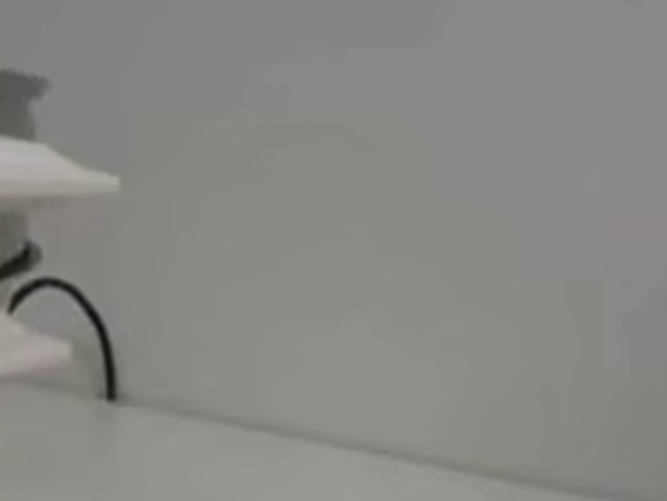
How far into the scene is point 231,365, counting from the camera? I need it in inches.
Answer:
26.5 in.
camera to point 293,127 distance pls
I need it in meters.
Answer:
0.642 m.
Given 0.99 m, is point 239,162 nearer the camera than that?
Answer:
Yes.
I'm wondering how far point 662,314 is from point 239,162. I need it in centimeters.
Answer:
31.7 cm.
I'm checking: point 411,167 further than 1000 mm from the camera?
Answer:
No.
